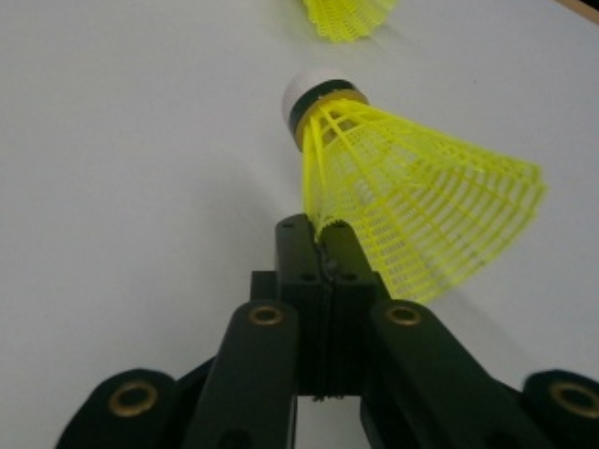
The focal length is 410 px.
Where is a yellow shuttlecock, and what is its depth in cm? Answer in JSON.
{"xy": [345, 16], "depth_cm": 26.7}
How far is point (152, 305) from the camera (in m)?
0.142
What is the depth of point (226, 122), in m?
0.200
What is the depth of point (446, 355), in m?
0.061
